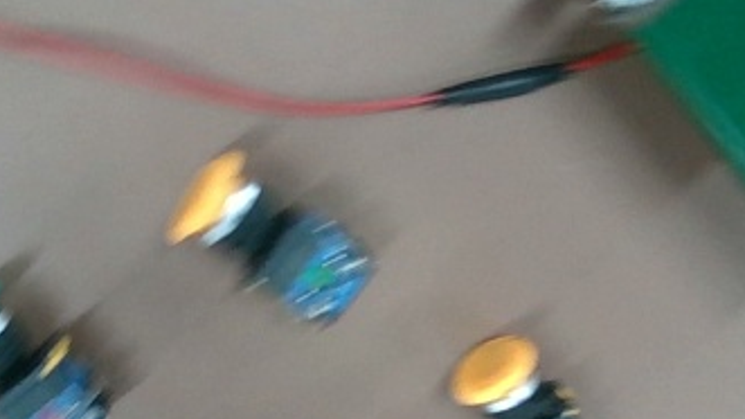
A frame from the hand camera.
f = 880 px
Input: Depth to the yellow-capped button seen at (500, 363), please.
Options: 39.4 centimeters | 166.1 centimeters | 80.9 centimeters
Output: 39.4 centimeters
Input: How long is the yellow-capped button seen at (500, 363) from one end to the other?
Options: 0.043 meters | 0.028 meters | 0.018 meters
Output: 0.043 meters
